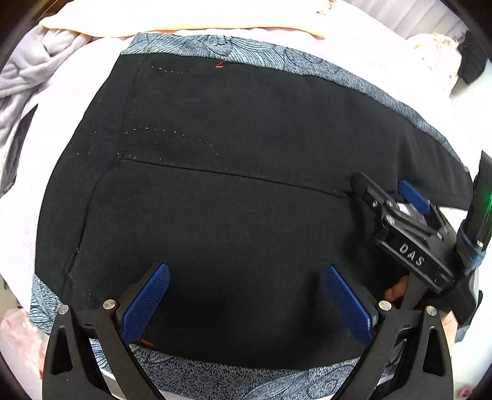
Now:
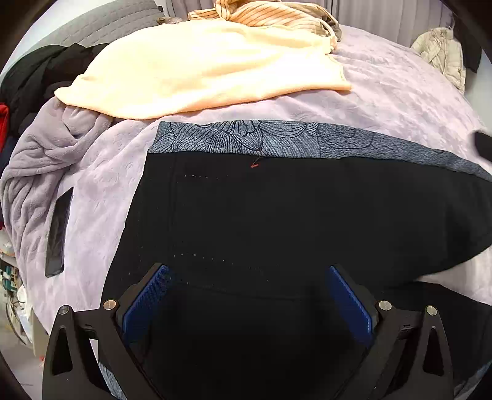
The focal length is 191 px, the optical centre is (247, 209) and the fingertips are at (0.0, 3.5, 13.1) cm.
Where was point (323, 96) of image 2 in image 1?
[298, 35]
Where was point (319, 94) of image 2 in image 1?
[294, 33]
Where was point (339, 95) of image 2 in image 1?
[313, 38]
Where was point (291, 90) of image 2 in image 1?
[268, 26]
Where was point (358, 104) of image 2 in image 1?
[330, 48]
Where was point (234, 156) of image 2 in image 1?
[201, 59]
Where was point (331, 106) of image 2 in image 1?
[304, 43]
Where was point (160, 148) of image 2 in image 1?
[133, 50]
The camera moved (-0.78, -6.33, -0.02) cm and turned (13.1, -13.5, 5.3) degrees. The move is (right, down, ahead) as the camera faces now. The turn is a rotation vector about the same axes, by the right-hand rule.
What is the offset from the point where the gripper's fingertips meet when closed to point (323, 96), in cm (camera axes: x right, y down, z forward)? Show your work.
Same point in image 1: (298, 35)
Lens distortion: too large to triangulate
Depth by eye ≈ 21.9 cm
Right of the camera ≈ 10.8 cm
Down from the camera ≈ -16.0 cm
From the fingertips = (right, down, depth) - fingertips = (10.8, -16.0, 21.9) - (0.0, 3.5, 13.1) = (10.8, -19.5, 8.8) cm
Between the fingers? no
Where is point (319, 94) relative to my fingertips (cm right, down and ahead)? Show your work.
Same point in image 1: (294, 33)
Lens distortion: too large to triangulate
Depth by eye ≈ 22.1 cm
Right of the camera ≈ 10.3 cm
Down from the camera ≈ -16.4 cm
From the fingertips = (right, down, depth) - fingertips = (10.3, -16.4, 22.1) - (0.0, 3.5, 13.1) = (10.3, -19.9, 9.0) cm
Between the fingers? no
